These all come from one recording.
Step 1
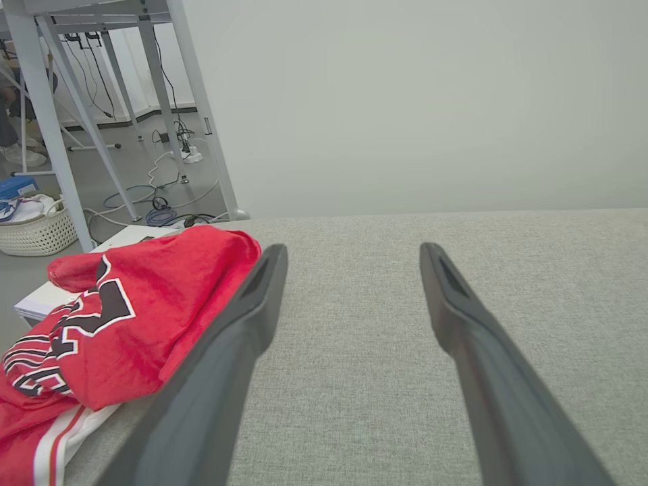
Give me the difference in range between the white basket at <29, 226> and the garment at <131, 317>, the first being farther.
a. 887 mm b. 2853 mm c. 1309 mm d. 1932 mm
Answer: a
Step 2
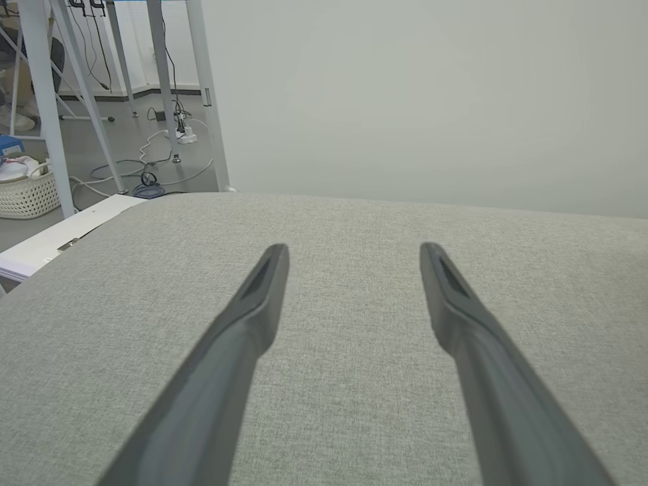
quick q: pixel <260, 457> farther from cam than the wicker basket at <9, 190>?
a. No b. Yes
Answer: a
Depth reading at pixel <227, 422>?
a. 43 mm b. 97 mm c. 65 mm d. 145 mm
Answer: c
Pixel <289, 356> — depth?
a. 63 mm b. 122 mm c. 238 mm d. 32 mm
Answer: c
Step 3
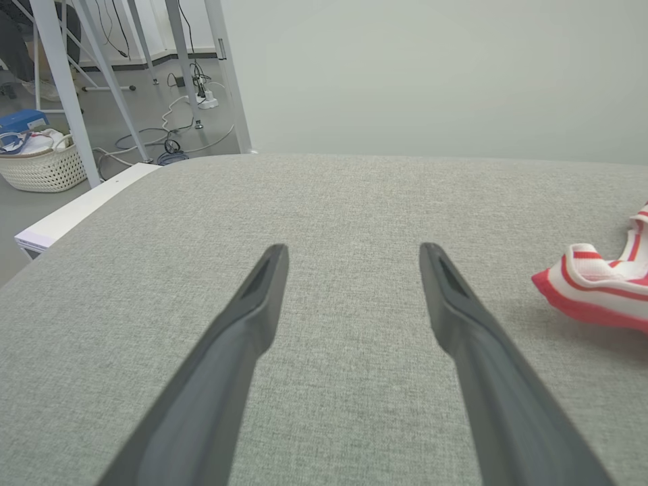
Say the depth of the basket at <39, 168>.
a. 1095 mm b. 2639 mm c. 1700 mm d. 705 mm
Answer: a
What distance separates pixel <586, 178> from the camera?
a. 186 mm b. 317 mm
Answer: b
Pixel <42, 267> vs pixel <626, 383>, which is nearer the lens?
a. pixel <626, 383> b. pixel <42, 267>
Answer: a
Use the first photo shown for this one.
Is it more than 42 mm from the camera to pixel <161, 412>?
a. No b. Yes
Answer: b
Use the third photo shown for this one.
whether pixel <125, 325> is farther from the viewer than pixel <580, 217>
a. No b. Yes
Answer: a
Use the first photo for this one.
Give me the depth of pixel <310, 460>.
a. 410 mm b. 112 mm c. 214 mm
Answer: c
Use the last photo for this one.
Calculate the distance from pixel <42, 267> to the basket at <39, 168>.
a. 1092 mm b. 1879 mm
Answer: a
